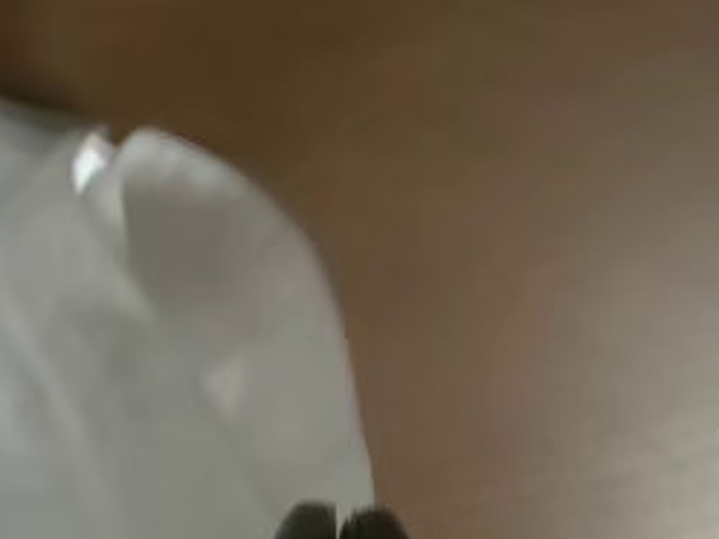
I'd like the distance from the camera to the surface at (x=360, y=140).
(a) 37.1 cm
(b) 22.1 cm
(b) 22.1 cm
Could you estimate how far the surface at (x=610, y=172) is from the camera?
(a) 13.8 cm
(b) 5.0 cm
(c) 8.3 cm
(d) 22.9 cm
(d) 22.9 cm
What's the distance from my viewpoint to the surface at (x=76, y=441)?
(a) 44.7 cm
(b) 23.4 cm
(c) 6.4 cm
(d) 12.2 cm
(b) 23.4 cm
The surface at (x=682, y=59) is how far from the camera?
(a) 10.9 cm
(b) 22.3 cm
(b) 22.3 cm
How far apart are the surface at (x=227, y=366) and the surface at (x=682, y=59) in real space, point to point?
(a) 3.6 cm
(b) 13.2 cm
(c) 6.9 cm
(b) 13.2 cm
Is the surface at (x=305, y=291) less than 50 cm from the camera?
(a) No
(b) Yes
(b) Yes
